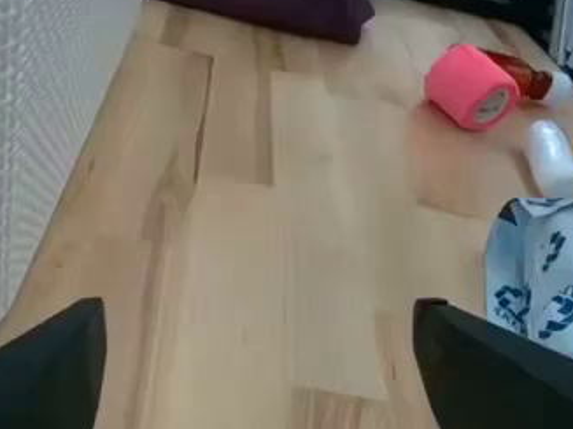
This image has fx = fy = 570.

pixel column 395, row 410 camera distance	23 centimeters
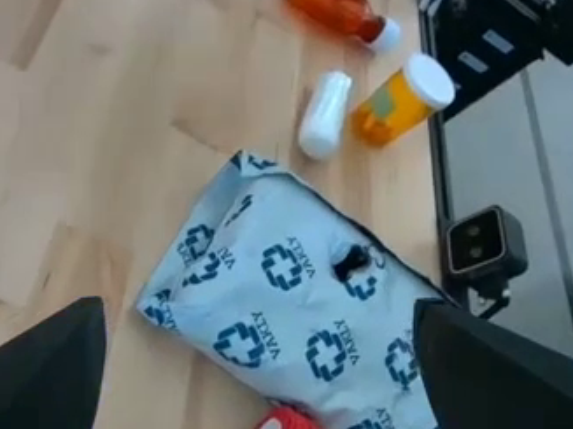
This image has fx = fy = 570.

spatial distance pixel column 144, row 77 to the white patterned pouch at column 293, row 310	18 centimeters
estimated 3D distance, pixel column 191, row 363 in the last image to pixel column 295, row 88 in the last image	25 centimeters
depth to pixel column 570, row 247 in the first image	29 centimeters
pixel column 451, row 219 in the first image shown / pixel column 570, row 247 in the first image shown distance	7 centimeters
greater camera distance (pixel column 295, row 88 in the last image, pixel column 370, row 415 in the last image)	pixel column 295, row 88 in the last image
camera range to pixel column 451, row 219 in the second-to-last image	34 centimeters
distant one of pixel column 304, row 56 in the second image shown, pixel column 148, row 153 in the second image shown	pixel column 304, row 56 in the second image shown
